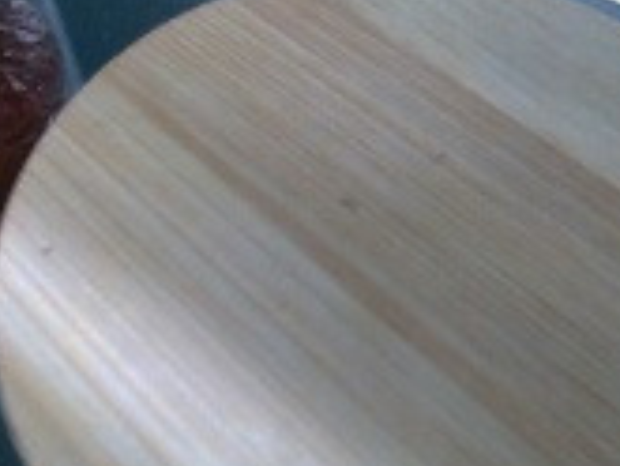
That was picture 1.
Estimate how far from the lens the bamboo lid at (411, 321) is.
6.6 cm, roughly.
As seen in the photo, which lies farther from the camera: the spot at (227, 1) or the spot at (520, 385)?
It's the spot at (227, 1).
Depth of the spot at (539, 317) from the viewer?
It's about 6.6 cm away.
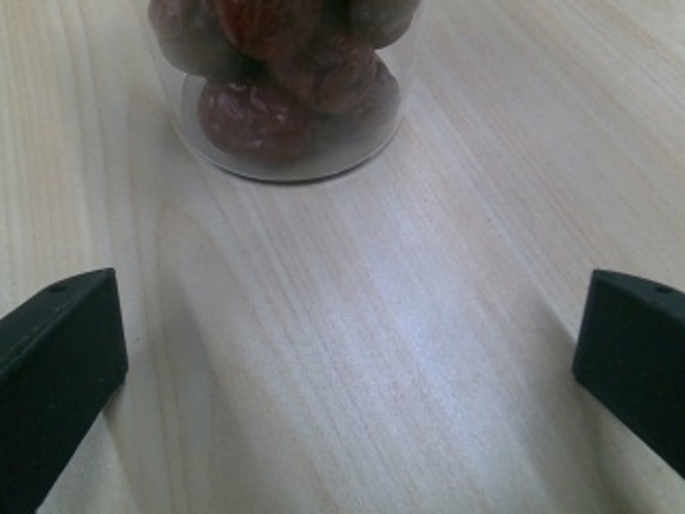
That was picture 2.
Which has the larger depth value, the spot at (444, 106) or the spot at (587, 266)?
The spot at (444, 106), by depth.
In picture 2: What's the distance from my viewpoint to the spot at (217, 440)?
The depth is 8.8 cm.
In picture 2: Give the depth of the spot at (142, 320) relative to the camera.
About 9.8 cm from the camera.
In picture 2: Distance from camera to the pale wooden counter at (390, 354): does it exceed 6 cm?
Yes.
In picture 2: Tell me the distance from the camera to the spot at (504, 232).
11.4 cm from the camera.
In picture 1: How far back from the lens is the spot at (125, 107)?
Around 7.9 cm.
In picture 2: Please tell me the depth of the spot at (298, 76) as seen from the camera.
It's 9.3 cm away.
